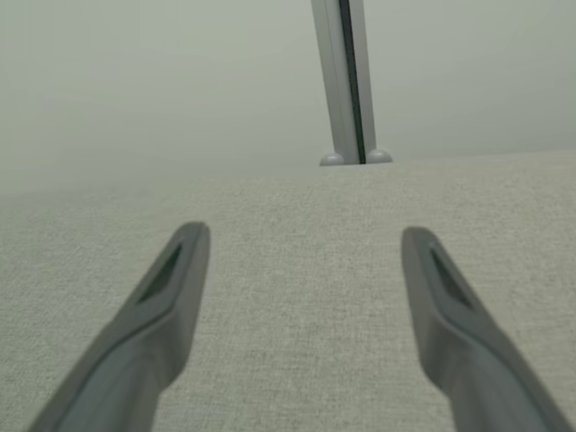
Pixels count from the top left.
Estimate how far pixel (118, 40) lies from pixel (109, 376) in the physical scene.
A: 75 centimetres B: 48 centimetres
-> A: 75 centimetres
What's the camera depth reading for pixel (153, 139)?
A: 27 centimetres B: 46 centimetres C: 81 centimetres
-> C: 81 centimetres
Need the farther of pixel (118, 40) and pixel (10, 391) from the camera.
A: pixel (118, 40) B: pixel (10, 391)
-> A: pixel (118, 40)
